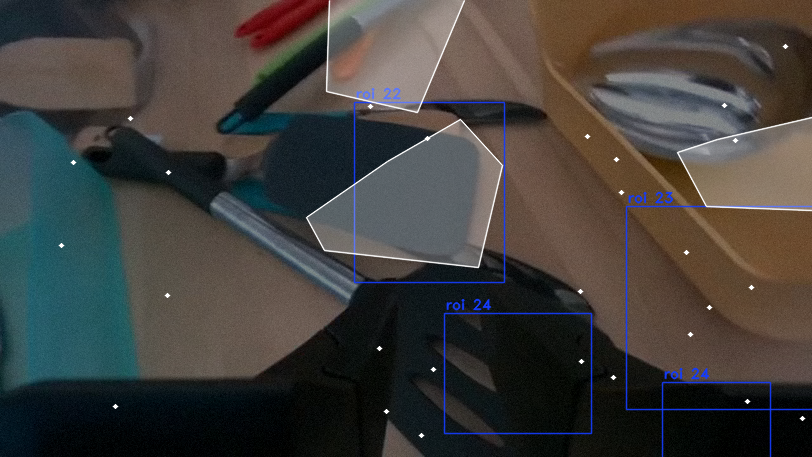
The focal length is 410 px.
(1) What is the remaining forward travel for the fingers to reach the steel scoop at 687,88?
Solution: 11.6 cm
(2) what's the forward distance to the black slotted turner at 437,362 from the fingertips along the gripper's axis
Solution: 5.7 cm
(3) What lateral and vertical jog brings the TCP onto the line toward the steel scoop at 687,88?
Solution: Right: 12.8 cm, up: 4.8 cm
